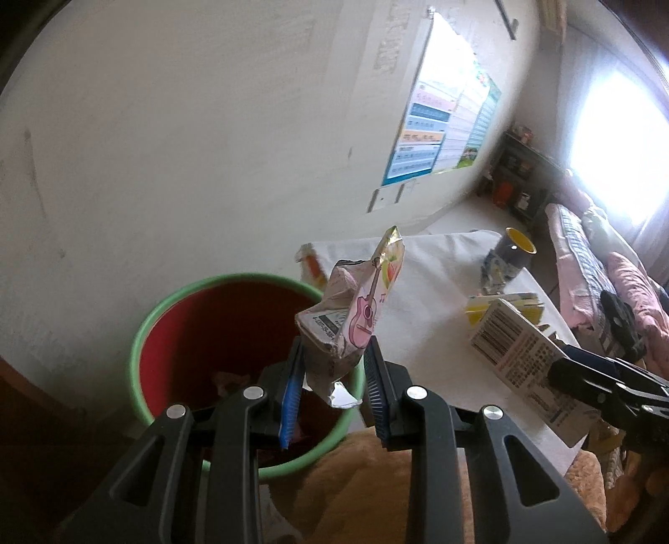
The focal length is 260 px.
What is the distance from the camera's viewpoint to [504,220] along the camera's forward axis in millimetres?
1872

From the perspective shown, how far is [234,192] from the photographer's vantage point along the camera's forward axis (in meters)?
0.387

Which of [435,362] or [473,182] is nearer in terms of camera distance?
[435,362]

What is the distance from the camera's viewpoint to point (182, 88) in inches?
8.07

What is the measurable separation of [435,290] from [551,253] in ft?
4.242

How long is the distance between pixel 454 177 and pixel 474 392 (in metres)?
1.347

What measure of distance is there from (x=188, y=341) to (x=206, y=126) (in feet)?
0.955

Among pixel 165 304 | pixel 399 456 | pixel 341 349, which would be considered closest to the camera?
pixel 341 349

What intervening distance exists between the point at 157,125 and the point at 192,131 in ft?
0.178

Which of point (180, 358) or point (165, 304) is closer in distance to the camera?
point (165, 304)

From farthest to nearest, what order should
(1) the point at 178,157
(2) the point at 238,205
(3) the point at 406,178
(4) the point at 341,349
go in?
1. (3) the point at 406,178
2. (2) the point at 238,205
3. (1) the point at 178,157
4. (4) the point at 341,349

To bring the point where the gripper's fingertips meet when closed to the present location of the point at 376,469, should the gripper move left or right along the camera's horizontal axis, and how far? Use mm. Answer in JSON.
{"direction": "right", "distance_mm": 27}

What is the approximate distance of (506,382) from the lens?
0.293m

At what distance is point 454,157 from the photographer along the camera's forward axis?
1085 millimetres

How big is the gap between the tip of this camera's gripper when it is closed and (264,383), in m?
0.052

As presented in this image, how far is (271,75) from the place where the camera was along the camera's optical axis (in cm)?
28.0

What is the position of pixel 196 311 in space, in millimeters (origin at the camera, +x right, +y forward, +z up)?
(-175, 289, -37)

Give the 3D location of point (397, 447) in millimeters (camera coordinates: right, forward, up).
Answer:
(19, 66, -51)

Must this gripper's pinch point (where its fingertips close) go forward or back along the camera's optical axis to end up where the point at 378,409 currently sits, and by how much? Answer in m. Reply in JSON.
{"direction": "back", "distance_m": 0.055}

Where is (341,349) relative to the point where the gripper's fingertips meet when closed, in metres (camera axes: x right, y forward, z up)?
(0.003, -0.040, 0.010)

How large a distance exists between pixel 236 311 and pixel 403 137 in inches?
25.75

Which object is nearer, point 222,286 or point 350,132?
point 222,286

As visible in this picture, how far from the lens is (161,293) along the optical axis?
0.381 m

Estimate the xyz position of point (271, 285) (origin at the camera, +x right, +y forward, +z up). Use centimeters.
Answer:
(-7.8, 30.8, -0.4)

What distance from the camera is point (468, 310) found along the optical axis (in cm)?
33.5

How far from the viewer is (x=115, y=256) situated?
27.2cm

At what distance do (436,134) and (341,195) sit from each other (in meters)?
0.512
